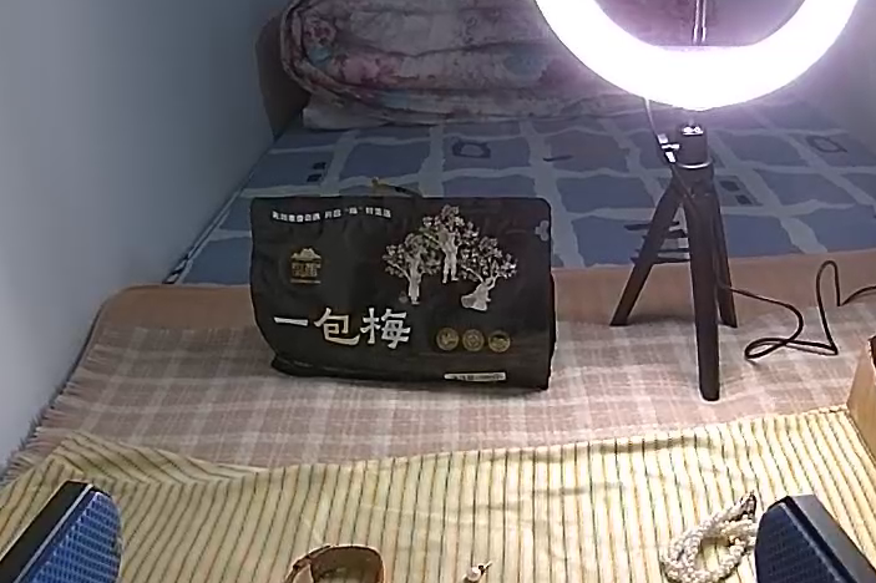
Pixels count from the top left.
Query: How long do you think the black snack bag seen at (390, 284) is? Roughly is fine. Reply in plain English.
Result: At full length, the black snack bag seen at (390, 284) measures close to 24cm.
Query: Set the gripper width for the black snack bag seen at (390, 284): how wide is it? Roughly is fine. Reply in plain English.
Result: The black snack bag seen at (390, 284) measures 14cm across.
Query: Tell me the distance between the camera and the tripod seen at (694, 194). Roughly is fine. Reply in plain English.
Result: The depth at the tripod seen at (694, 194) is 55cm.
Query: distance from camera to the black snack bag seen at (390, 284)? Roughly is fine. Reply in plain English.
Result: The range from the camera to the black snack bag seen at (390, 284) is 58cm.
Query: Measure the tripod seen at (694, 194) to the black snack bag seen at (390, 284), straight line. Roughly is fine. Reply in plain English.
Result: The direct distance between the tripod seen at (694, 194) and the black snack bag seen at (390, 284) works out to 24cm.
